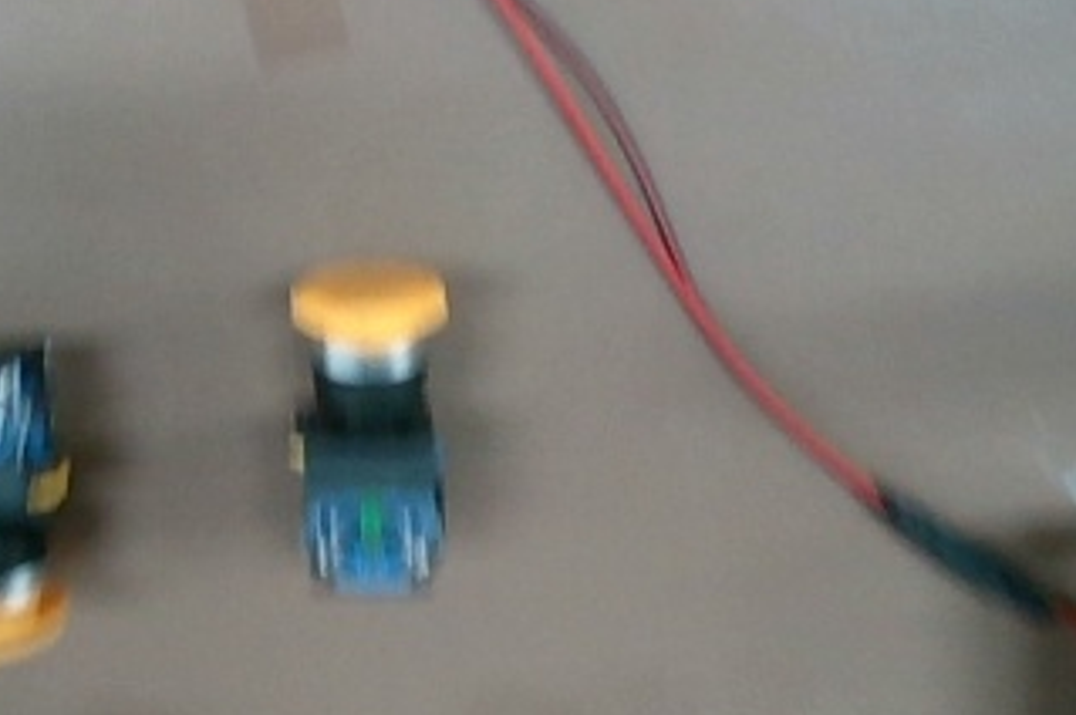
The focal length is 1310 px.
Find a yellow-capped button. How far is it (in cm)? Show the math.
Pixel: (369, 305)
Opposite edges: (291, 306), (446, 306)
Size in pixels = 446 - 291 = 155 px
True size ≈ 3.8 cm
Depth = focal length × true size / size in pixels = 1310 × 3.8 / 155 = 32.1 cm
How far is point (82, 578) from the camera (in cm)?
36.9
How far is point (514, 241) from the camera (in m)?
0.340
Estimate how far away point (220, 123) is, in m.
0.335
